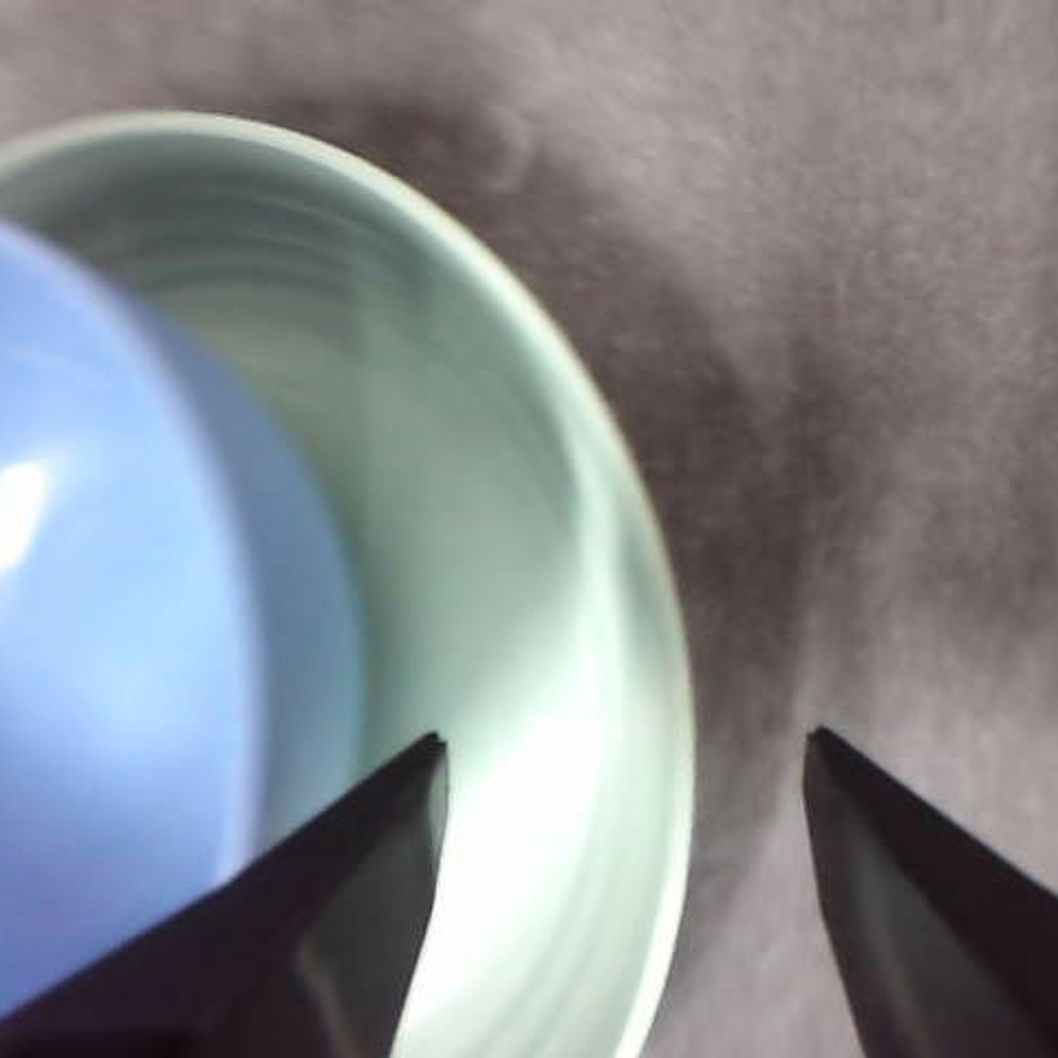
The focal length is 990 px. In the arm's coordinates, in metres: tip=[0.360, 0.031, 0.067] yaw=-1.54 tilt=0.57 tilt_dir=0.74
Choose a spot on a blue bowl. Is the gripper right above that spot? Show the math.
Blue bowl: pixel (135, 673)
Spot straight below the gripper: (678, 742)
Gap right in the image ≈ -0.120 m
Gap up in the image ≈ 0.003 m
Image right, in the arm's axes = (cos(yaw), sin(yaw)) = (cos(-1.54), sin(-1.54)) = (0.031, -1.000)
Image up, in the arm's axes = (-sin(yaw), cos(yaw)) = (1.000, 0.031)
Move = gap right · image right + gap up · image up = -0.120 · (0.031, -1.000) + 0.003 · (1.000, 0.031) = (-0.001, 0.120) m
Goal = tip + move = (0.360, 0.031) + (-0.001, 0.120) = (0.359, 0.151) m
Length of the move = √((-0.001)² + 0.120²) = 0.120 m
Lined up (within 0.02 m)? 0.120 ≥ 0.02, so no
